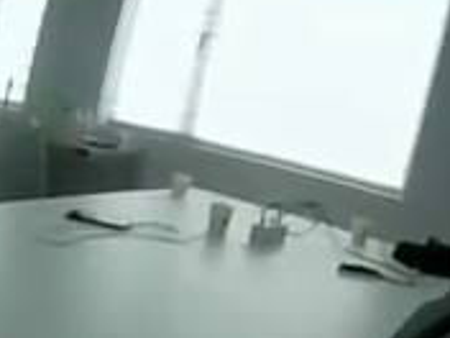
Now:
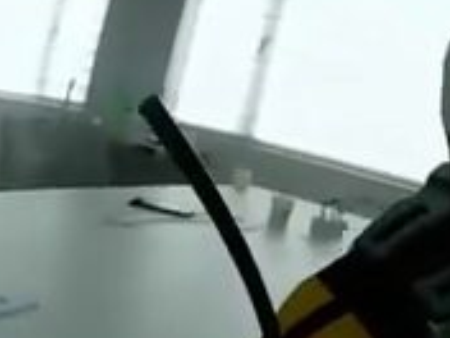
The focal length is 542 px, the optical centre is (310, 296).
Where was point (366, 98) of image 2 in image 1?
[307, 94]
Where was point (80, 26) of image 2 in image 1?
[19, 24]
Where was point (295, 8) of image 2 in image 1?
[236, 3]
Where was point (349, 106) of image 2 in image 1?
[289, 102]
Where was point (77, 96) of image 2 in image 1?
[16, 95]
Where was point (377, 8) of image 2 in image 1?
[318, 3]
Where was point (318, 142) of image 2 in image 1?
[258, 139]
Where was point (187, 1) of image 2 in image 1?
out of view
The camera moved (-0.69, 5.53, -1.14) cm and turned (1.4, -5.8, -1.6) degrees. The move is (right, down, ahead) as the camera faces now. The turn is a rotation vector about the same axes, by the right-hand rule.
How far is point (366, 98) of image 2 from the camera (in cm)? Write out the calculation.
Match in image 1: (307, 94)
Lens distortion: too large to triangulate
Depth by eye ≈ 257.0 cm
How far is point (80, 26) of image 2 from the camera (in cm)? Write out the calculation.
Match in image 1: (19, 24)
Lens distortion: too large to triangulate
Depth by eye ≈ 329.7 cm
